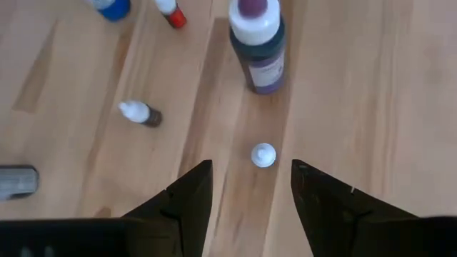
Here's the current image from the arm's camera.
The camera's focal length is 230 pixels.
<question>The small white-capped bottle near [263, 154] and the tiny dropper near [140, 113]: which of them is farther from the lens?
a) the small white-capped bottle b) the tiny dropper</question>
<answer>b</answer>
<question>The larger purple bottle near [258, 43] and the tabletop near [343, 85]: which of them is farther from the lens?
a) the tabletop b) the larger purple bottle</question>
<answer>a</answer>
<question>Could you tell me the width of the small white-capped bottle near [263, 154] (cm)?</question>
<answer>1.8 centimeters</answer>
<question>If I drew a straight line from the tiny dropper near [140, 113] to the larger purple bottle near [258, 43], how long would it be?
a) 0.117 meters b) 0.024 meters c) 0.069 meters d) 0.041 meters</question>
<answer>a</answer>
